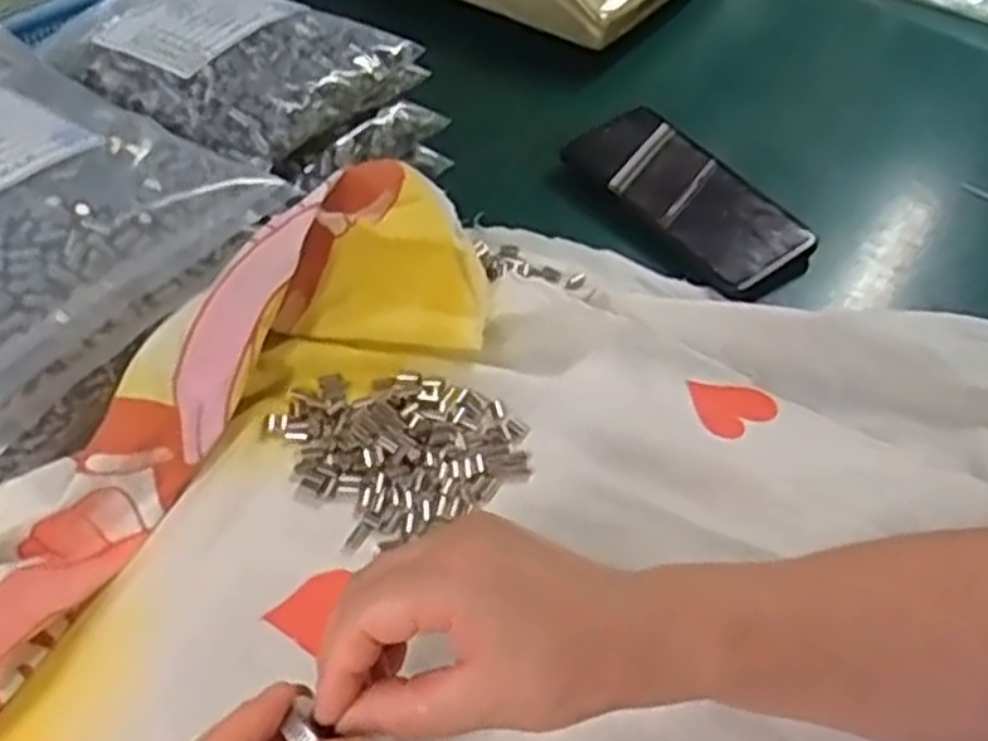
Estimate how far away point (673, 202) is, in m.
0.58
